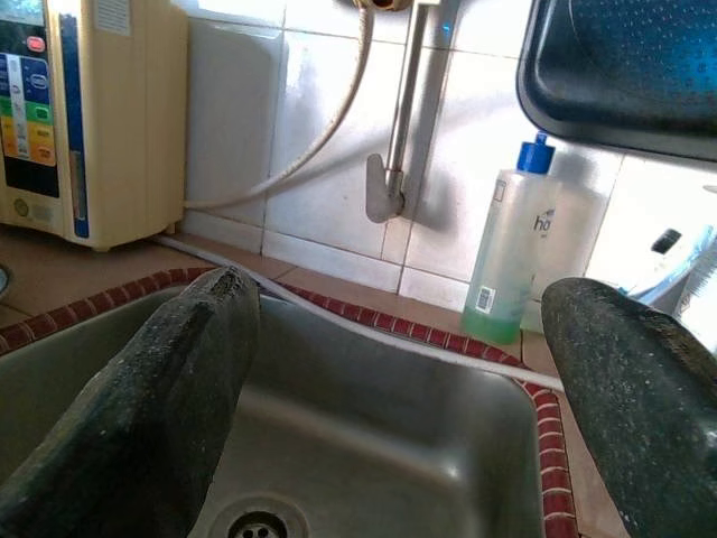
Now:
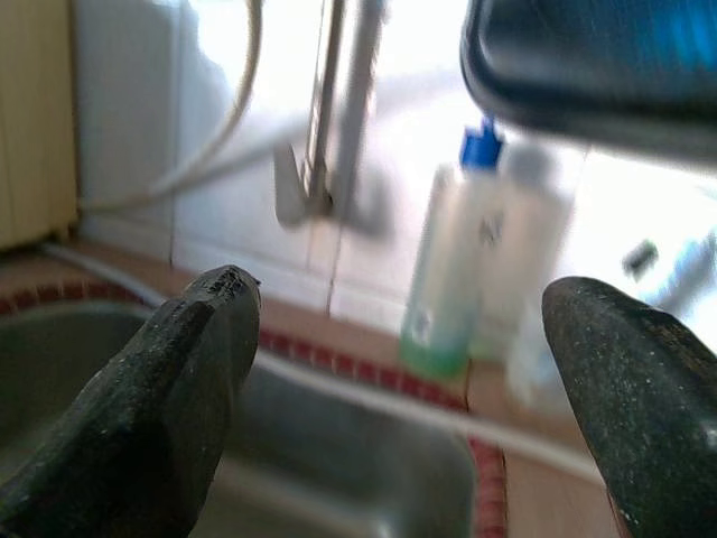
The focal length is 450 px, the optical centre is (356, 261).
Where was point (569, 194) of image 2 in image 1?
[606, 191]
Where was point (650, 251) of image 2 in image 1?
[673, 238]
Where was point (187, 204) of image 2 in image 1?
[279, 203]
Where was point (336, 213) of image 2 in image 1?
[408, 210]
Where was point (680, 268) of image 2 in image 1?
[699, 250]
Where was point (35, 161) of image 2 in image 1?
[163, 169]
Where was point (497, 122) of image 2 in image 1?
[546, 135]
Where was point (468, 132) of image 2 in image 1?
[525, 144]
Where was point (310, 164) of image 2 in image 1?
[390, 169]
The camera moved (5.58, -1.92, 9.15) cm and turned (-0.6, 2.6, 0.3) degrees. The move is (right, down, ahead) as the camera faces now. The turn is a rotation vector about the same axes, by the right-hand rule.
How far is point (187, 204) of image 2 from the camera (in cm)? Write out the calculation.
In image 1: (279, 203)
Lens distortion: small
Without the rotation = (279, 203) rotated by (0.6, -2.6, -0.3) degrees = (257, 198)
Shift in x = 257 - 187 = 70 px
Pixels from centre = 257 - 356 = -99 px
Depth = (focal length · move right - pixels from centre · move ahead) / shift = (450 · 5.58 - (-99) · 9.15) / 70 = (2511 - (-905.85)) / 70 = 3416.85 / 70 = 48.8 cm
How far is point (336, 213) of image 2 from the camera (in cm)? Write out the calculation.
In image 1: (408, 210)
Lens distortion: small
Without the rotation = (408, 210) rotated by (0.6, -2.6, -0.3) degrees = (387, 205)
Shift in x = 387 - 336 = 51 px
Pixels from centre = 387 - 356 = 31 px
Depth = (focal length · move right - pixels from centre · move ahead) / shift = (450 · 5.58 - 31 · 9.15) / 51 = (2511 - 283.65) / 51 = 2227.35 / 51 = 43.7 cm
